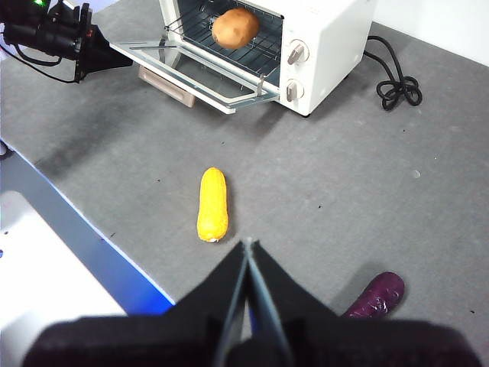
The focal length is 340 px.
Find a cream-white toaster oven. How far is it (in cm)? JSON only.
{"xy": [308, 45], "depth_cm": 52.1}
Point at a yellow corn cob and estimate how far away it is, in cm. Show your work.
Pixel: (212, 209)
Opposite edges: (199, 204), (226, 204)
Size in pixels = 226 - 199 = 27 px
Physical size ≈ 4.1 cm
Distance from the camera = focal length * physical size / size in pixels = 340 * 4.1 / 27 = 51.6 cm
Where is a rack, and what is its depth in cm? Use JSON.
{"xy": [258, 57], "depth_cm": 66.0}
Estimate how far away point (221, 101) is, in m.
0.54
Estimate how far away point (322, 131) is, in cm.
64.8
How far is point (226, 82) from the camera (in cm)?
72.7
